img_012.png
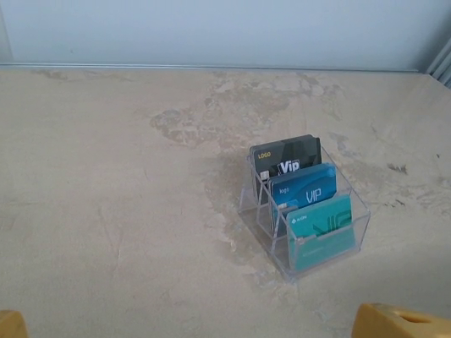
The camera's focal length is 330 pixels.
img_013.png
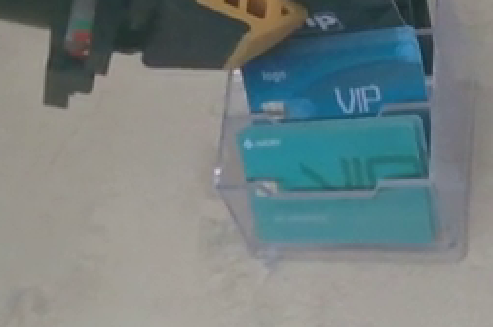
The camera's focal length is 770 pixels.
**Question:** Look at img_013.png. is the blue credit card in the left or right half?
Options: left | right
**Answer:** right

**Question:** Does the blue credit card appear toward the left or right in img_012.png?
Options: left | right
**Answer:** right

